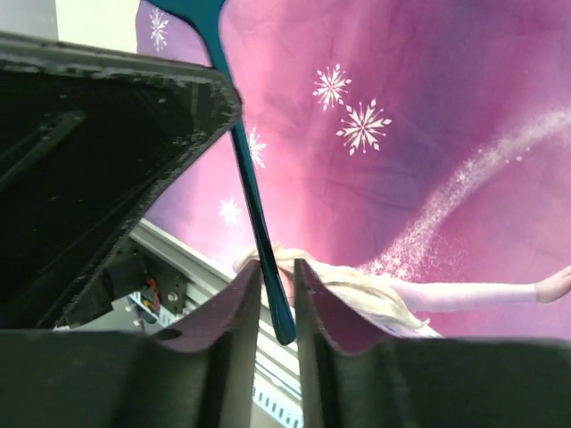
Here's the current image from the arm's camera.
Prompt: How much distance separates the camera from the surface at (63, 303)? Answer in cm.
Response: 7.1 centimeters

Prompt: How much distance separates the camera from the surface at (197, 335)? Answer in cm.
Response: 7.2 centimeters

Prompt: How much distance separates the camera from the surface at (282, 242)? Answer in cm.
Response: 36.7 centimeters

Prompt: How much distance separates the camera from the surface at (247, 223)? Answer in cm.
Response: 39.0 centimeters

